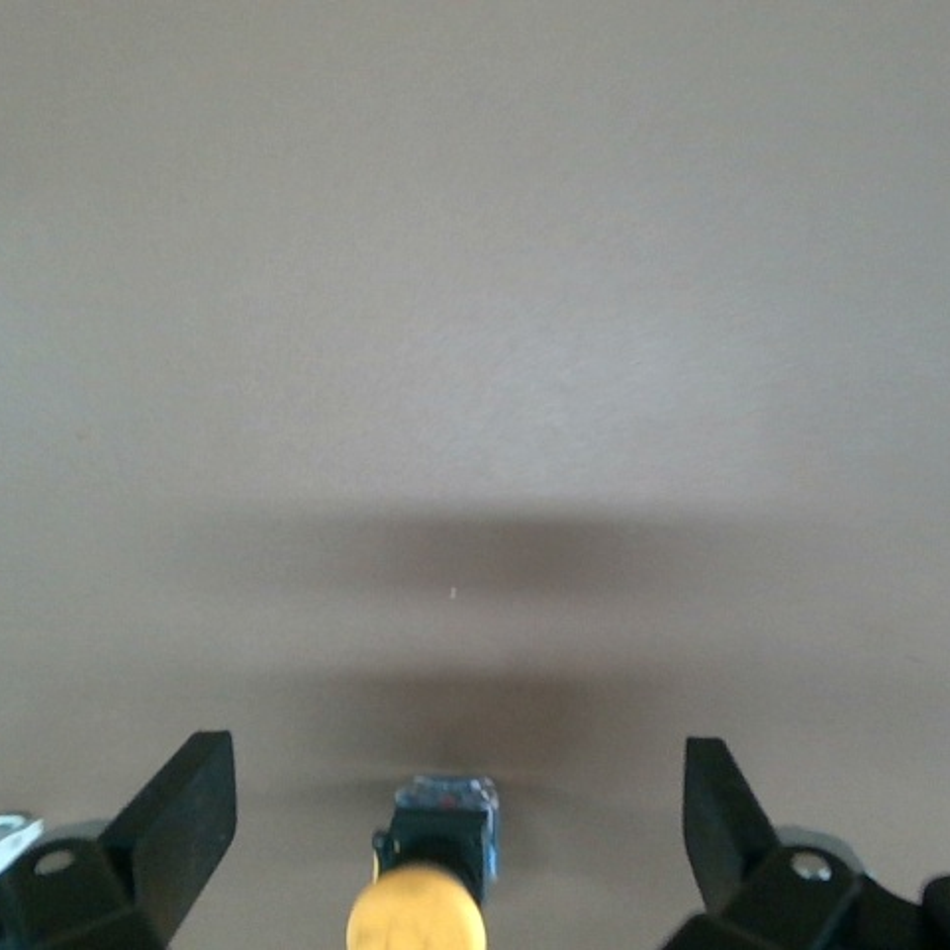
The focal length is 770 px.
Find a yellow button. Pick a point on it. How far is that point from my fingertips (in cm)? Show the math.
Where the fingertips would meet: at (467, 757), depth ≈ 16.4 cm
Yellow button: at (414, 909), depth ≈ 20.9 cm
Ahead = object depth - fingertip depth = 20.9 - 16.4 = 4.5 cm
Right of the fingertips ≈ -1.7 cm
Down from the fingertips ≈ 5.9 cm
Straight-line distance = √(ahead² + right² + down²) = √(4.5² + (-1.7)² + 5.9²) = 7.6 cm
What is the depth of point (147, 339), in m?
0.284
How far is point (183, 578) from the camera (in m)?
0.286
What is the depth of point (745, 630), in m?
0.279
